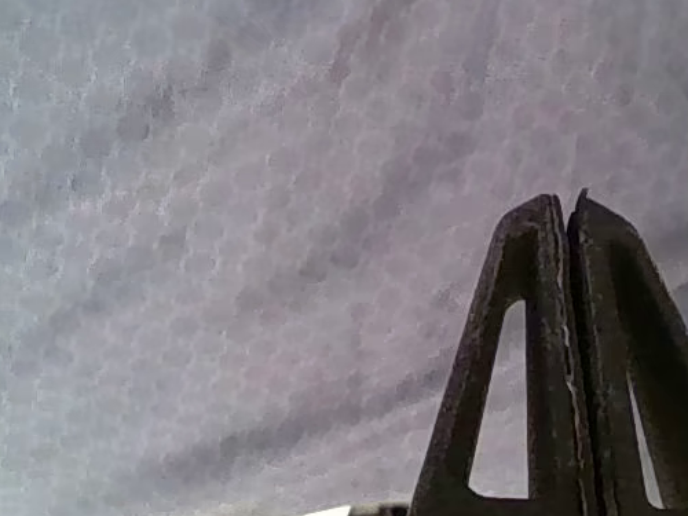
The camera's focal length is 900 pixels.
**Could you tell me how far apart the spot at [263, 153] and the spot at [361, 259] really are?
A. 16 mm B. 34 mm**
B

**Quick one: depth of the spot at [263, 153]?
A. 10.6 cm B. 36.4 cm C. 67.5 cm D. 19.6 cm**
D

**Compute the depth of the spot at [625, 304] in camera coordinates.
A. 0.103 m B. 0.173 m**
A

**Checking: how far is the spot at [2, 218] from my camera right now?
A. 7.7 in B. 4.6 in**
A

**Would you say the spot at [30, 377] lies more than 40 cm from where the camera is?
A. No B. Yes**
A

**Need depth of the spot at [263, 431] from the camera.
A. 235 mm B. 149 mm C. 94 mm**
A

